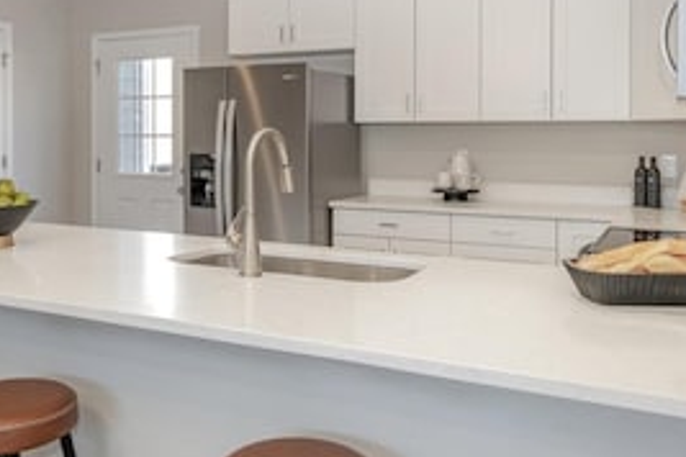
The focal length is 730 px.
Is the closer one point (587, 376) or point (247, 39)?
point (587, 376)

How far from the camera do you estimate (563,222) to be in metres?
3.57

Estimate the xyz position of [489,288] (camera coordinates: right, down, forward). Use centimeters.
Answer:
(34, 13, 180)

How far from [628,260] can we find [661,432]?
0.35 meters

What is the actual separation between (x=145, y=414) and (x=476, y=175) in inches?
114

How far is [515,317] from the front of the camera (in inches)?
60.1

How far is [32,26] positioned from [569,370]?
518 cm

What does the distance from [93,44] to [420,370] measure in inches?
199

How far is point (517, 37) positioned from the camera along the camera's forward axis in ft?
12.6

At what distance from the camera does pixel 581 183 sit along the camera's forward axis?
166 inches

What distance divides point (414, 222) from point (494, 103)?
2.52 ft

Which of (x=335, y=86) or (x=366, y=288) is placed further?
(x=335, y=86)

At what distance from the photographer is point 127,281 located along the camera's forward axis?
1831 mm

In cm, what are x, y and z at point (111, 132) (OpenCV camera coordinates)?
(-182, -77, 552)

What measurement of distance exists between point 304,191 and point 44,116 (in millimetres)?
2618

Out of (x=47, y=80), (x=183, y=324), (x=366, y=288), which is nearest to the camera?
(x=183, y=324)

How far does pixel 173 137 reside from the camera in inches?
208

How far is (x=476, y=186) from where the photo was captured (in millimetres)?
4298

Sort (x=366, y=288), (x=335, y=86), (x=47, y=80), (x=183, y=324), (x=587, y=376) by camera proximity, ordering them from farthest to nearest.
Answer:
(x=47, y=80) → (x=335, y=86) → (x=366, y=288) → (x=183, y=324) → (x=587, y=376)

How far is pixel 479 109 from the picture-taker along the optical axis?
3967 millimetres

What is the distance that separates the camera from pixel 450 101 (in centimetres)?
402

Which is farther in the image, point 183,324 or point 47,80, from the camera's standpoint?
point 47,80

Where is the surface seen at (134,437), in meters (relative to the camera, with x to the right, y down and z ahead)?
(-0.55, 0.54, 1.94)
